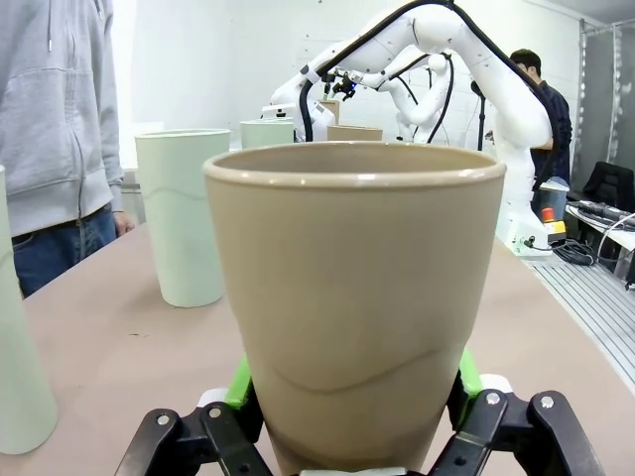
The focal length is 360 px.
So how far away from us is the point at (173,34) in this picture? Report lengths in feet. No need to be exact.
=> 6 feet.
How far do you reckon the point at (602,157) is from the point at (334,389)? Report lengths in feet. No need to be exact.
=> 13 feet.
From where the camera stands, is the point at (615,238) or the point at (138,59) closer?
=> The point at (615,238).
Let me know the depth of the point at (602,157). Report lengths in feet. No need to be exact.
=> 9 feet.
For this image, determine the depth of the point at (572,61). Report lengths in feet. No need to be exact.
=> 10 feet.
